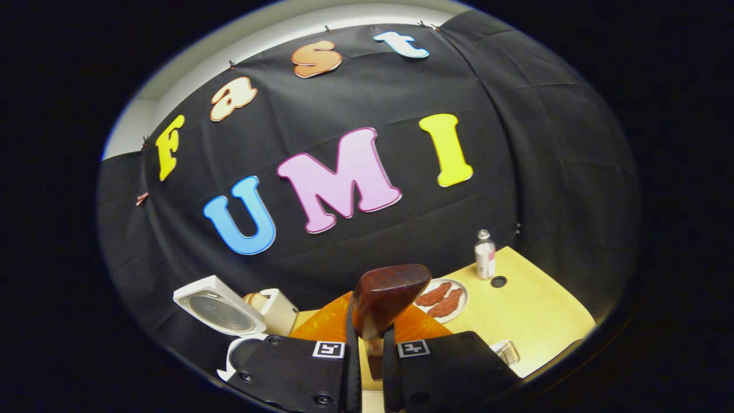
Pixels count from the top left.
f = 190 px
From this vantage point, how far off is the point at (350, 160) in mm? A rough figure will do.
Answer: 582 mm.
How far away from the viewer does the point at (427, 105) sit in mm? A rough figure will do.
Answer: 563 mm.
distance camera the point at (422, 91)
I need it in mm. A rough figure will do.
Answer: 547 mm.
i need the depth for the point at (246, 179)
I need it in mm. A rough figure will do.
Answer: 557 mm.
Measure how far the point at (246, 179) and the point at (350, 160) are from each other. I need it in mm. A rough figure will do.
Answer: 389 mm.
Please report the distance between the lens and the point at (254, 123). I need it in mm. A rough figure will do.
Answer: 513 mm.
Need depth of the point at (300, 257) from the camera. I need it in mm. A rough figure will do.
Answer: 650 mm.
